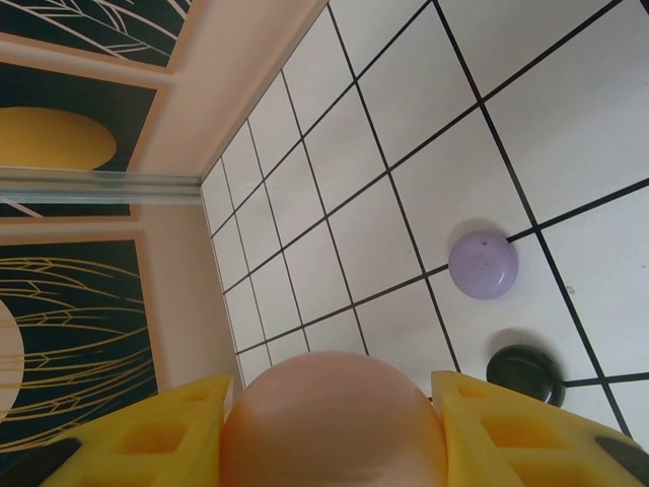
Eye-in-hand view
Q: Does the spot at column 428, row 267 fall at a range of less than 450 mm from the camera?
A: yes
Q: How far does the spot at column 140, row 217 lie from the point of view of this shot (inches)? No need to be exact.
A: 28
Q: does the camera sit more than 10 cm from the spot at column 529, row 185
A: yes
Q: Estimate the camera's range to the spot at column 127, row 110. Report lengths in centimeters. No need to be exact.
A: 54
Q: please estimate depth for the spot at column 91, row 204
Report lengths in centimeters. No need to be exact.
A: 66
